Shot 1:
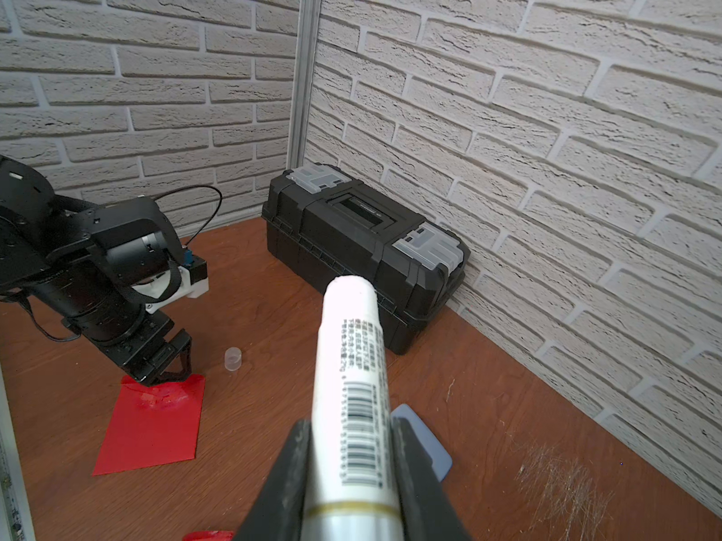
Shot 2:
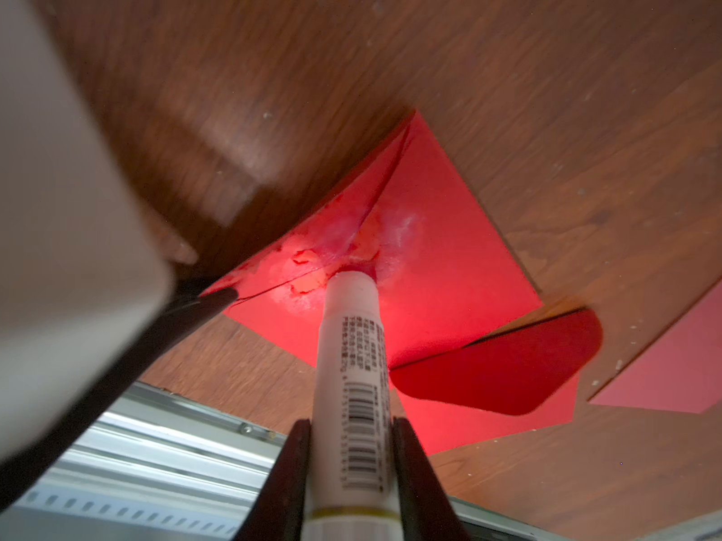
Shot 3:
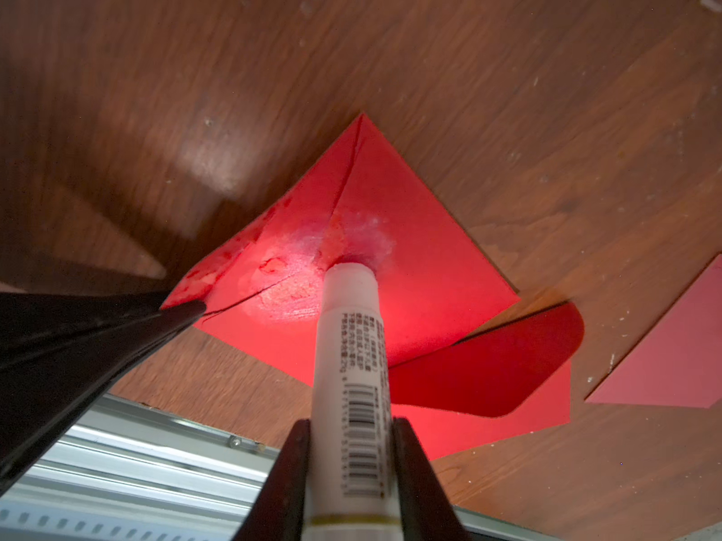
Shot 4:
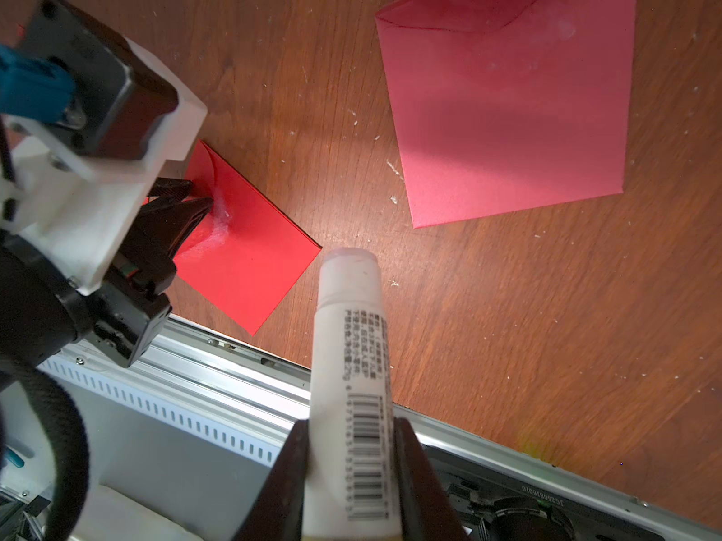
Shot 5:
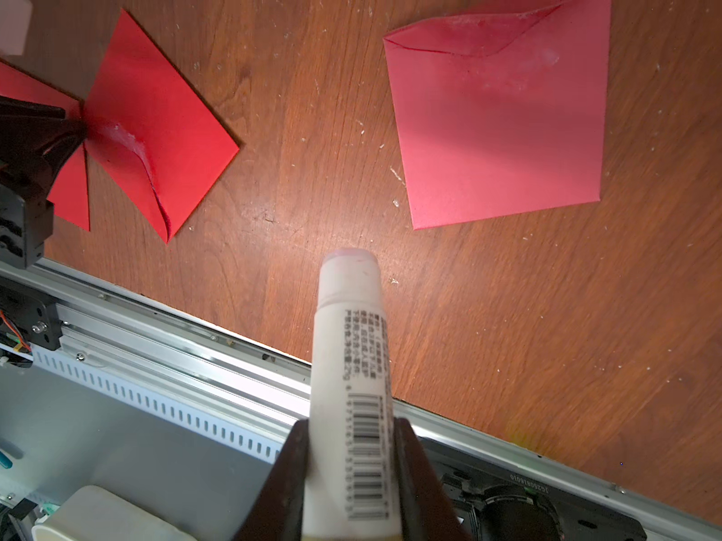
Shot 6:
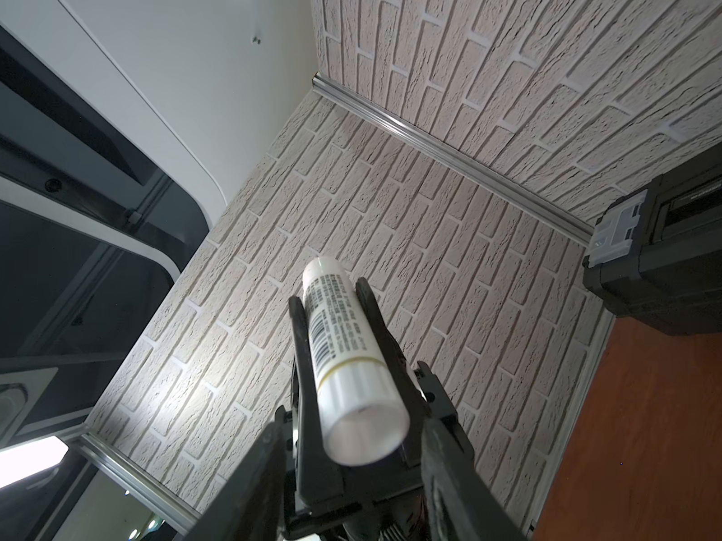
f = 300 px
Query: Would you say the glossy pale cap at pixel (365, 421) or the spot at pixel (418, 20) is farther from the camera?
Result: the spot at pixel (418, 20)
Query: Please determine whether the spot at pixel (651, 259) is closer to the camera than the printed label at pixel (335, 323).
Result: no
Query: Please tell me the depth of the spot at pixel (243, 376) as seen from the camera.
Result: 73.6 centimetres
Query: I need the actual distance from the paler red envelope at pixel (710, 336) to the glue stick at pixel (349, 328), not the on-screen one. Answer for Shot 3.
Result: 23.5 centimetres
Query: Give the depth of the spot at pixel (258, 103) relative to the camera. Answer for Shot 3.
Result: 9.3 centimetres
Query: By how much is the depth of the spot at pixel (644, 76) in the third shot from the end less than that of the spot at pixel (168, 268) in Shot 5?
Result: 13.2 centimetres
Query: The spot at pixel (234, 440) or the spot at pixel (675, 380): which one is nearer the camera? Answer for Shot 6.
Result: the spot at pixel (675, 380)
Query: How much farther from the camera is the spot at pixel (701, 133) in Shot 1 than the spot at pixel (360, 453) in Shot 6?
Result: 30.5 centimetres
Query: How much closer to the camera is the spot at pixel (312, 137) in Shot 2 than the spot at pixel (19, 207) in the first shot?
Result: 11.6 centimetres
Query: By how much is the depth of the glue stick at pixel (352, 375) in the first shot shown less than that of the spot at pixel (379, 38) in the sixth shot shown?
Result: 59.1 centimetres
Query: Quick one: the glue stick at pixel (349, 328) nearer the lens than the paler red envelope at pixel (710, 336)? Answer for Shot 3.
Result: yes
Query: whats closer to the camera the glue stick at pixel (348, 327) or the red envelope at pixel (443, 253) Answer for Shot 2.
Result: the glue stick
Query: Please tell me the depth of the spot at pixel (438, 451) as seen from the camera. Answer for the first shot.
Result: 42.3 centimetres
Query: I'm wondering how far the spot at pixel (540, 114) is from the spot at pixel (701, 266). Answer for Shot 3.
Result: 13.0 centimetres
